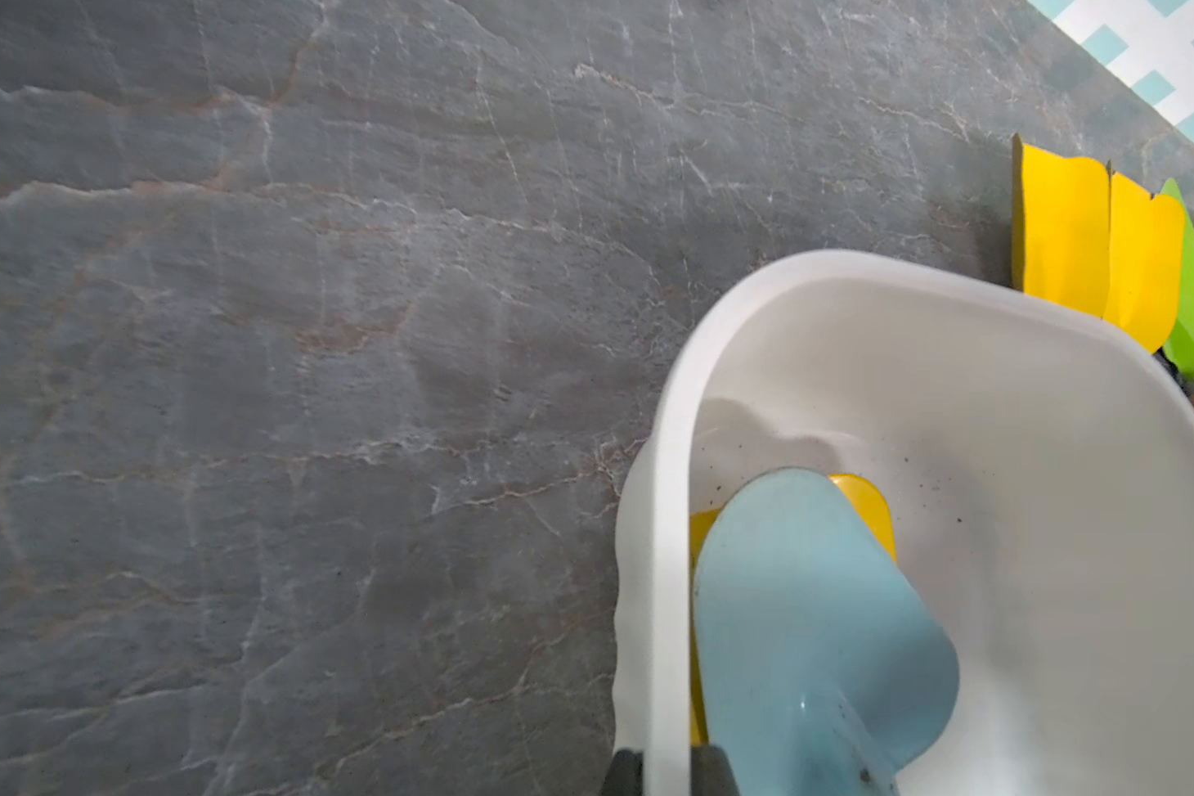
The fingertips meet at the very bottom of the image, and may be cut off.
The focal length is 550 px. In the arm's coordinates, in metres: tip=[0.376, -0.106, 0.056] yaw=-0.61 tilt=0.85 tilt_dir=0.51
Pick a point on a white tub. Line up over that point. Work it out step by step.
White tub: at (1028, 442)
Going straight down, the gripper lands at: (572, 744)
Offset right in the image ≈ 0.133 m
Offset up in the image ≈ 0.080 m
Image right, in the arm's axes = (cos(yaw), sin(yaw)) = (cos(-0.61), sin(-0.61)) = (0.820, -0.573)
Image up, in the arm's axes = (-sin(yaw), cos(yaw)) = (0.573, 0.820)
Move = offset right · image right + offset up · image up = 0.133 · (0.820, -0.573) + 0.080 · (0.573, 0.820) = (0.155, -0.011) m
Target = tip + move = (0.376, -0.106) + (0.155, -0.011) = (0.531, -0.117) m
Distance to move = √(0.155² + (-0.011)²) = 0.155 m
Lined up before moving (within 0.02 m)? 0.155 ≥ 0.02, so no
